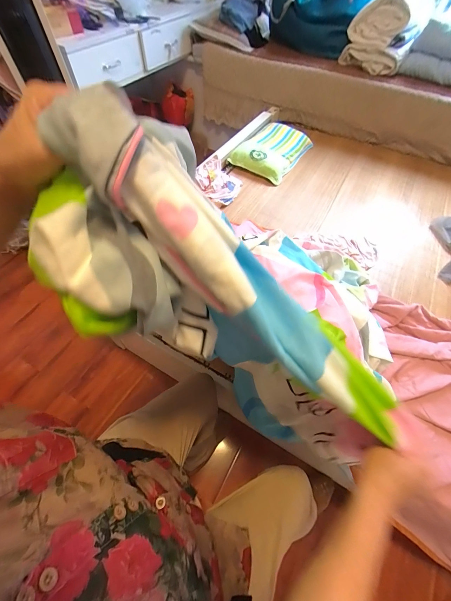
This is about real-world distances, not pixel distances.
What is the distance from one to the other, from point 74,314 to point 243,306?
0.517ft

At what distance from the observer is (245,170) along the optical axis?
116.9 centimetres

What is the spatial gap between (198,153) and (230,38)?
617 millimetres

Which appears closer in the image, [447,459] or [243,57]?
[447,459]

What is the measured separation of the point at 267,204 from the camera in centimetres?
110.2

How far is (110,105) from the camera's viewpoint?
0.196 metres

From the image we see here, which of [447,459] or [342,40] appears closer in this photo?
[447,459]

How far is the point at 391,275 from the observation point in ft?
2.996

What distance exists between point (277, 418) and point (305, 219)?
0.791m

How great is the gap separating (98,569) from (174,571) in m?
0.061

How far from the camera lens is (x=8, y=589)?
0.519 ft

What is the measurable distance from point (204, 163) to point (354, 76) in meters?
0.977

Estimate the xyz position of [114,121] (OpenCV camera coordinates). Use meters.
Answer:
(-0.085, -0.138, 0.195)

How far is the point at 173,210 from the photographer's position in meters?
0.217

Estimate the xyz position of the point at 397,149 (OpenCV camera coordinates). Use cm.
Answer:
(89.9, -79.2, 132.9)

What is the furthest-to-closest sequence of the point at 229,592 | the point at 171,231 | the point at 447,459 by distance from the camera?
the point at 447,459 → the point at 229,592 → the point at 171,231

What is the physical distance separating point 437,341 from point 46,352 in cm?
145.6

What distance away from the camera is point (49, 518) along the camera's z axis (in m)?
0.210

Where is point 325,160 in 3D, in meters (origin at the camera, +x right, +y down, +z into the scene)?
(0.514, -0.717, 1.301)

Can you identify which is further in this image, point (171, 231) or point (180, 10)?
point (180, 10)

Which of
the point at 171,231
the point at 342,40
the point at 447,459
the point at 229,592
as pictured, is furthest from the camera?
the point at 342,40

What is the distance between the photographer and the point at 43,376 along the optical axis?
1074mm

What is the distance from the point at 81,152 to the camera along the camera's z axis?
0.623 feet
